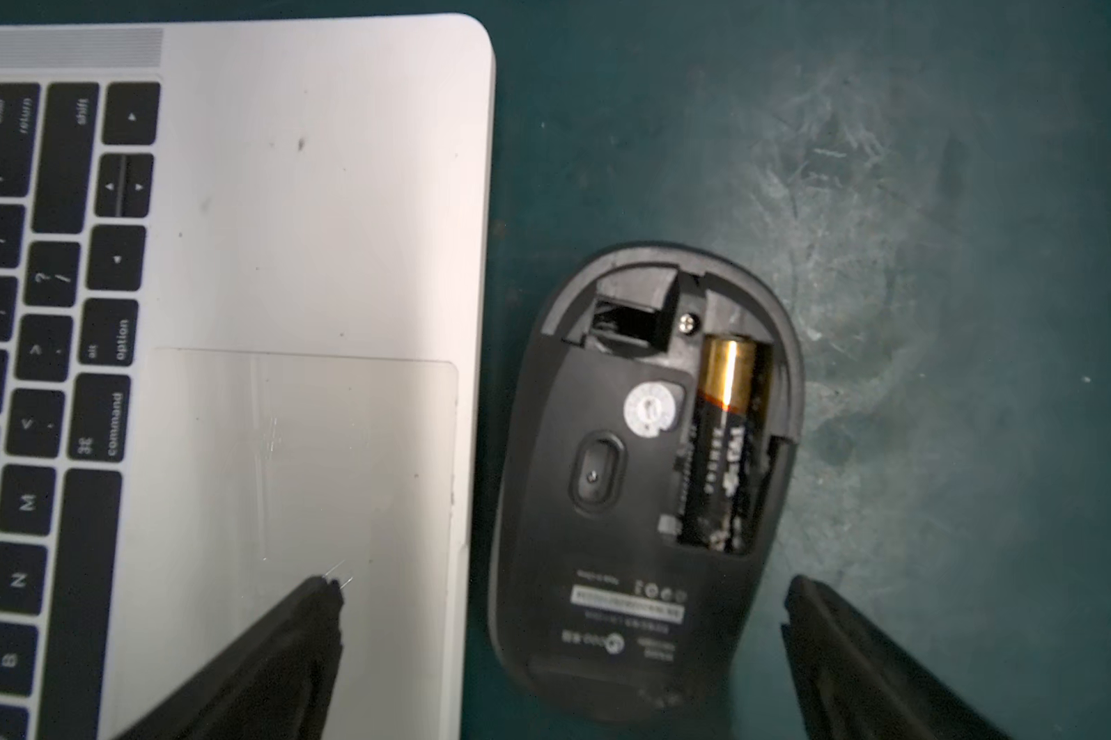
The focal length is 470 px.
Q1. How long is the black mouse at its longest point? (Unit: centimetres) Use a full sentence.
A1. The length of the black mouse is about 9.2 centimeters.

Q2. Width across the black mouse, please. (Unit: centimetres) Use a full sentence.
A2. The true width of the black mouse is 5.5 centimeters.

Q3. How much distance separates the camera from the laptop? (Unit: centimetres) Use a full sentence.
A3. The estimated depth of the laptop from the camera is 12.4 centimeters.

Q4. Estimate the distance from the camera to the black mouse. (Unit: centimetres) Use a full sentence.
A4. The range from the camera to the black mouse is 9.2 centimeters.

